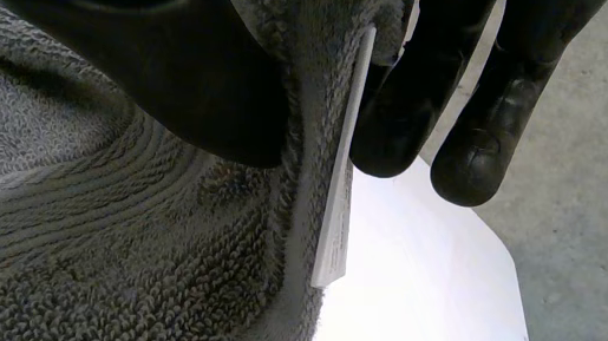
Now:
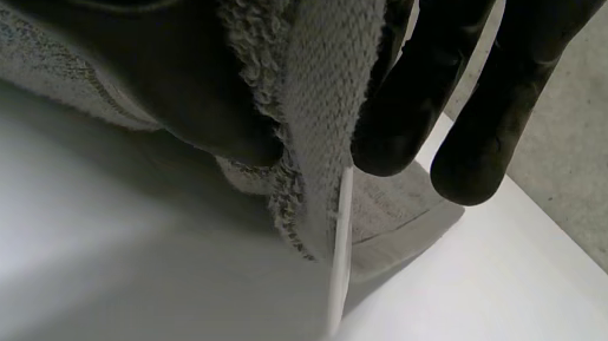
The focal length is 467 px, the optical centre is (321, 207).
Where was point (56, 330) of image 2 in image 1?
out of view
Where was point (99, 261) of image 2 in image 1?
out of view
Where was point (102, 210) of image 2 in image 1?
out of view
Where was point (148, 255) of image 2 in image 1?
out of view
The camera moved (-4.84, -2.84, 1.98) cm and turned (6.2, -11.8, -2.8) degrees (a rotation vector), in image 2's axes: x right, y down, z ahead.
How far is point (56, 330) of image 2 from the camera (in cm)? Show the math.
In image 1: out of view, so can't triangulate
Estimated depth ~ 14.3 cm
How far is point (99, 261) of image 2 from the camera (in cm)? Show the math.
In image 1: out of view, so can't triangulate
Estimated depth ~ 16.7 cm
